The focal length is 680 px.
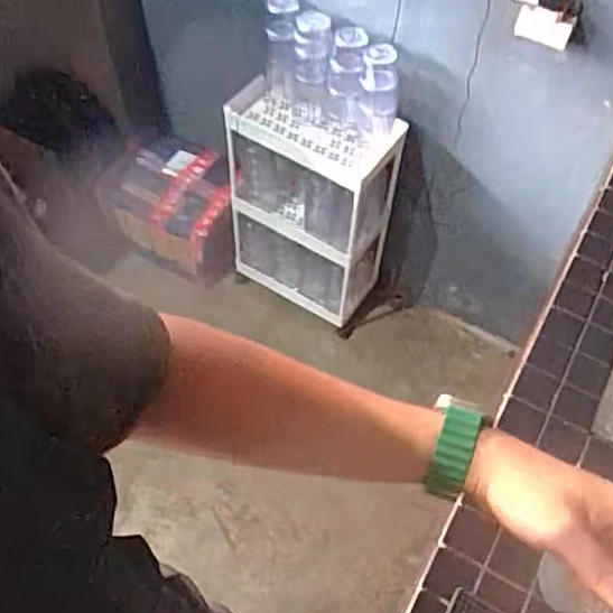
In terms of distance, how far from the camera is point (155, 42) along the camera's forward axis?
1.935 m

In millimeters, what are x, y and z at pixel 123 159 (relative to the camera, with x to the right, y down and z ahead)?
(-503, -404, 1963)

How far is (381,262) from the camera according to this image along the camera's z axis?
74.28 inches

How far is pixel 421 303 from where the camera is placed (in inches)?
76.88

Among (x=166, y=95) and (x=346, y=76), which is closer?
(x=346, y=76)

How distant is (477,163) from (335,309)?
0.563 metres

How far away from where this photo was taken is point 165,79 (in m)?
2.033

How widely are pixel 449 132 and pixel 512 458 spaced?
1335 mm

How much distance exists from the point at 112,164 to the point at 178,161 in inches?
7.13

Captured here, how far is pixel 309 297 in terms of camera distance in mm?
1956

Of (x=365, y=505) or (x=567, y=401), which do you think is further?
(x=365, y=505)

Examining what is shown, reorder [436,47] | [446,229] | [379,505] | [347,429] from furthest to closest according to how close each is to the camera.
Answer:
[446,229], [379,505], [436,47], [347,429]

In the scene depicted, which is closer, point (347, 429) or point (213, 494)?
point (347, 429)

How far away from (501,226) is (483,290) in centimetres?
21.4

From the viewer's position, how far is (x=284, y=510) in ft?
5.260

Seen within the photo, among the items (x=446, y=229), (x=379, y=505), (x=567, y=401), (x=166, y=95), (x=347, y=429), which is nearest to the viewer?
(x=347, y=429)

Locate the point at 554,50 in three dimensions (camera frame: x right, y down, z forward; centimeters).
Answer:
(45.9, -46.4, 125.8)

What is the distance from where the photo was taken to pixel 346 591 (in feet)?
4.948

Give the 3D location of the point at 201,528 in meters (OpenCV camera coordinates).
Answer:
(-0.245, 0.534, 1.612)

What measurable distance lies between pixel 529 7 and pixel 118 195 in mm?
1148

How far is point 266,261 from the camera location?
1923mm

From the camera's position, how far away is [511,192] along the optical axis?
164.1 centimetres

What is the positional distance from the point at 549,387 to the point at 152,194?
1347 millimetres
